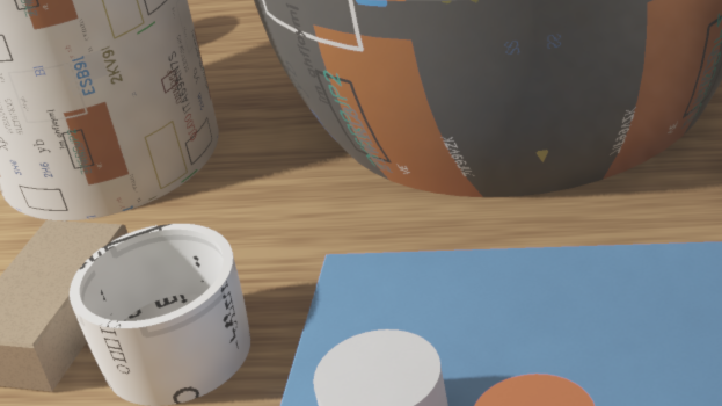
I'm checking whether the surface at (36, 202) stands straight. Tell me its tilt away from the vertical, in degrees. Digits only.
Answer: 2
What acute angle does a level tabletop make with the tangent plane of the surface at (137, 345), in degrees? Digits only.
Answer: 89
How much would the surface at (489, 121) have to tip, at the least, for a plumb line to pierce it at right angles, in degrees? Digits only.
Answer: 78
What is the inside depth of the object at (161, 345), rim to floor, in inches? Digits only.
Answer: 1.0
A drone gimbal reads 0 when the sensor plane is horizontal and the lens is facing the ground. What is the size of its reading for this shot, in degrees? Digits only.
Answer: 56
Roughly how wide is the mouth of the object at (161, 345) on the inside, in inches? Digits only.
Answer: 1.7
